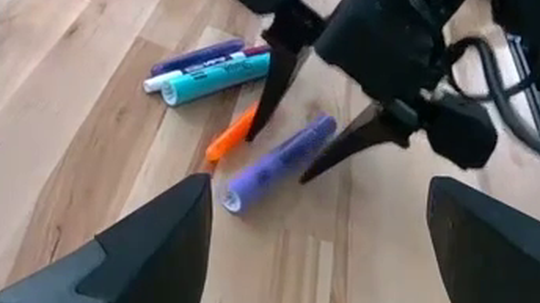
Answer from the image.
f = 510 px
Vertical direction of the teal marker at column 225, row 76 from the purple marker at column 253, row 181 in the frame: up
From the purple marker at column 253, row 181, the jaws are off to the right as seen in the photo.
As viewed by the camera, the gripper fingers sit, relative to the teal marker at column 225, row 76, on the right.
